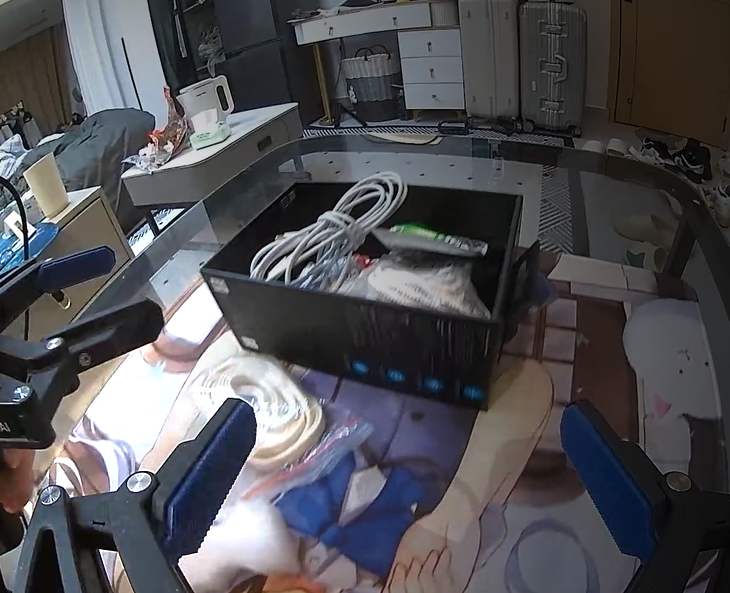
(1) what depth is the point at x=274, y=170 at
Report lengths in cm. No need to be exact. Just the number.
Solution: 56
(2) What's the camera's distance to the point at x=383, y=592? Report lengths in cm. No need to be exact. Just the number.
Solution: 13
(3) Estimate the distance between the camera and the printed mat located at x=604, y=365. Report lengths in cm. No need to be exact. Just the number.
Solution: 20
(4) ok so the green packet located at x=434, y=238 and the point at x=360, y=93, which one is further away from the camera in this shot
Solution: point at x=360, y=93
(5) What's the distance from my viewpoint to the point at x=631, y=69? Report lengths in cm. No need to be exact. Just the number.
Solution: 150
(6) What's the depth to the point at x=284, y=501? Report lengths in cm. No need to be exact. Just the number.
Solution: 17
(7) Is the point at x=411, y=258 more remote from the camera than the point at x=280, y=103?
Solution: No.
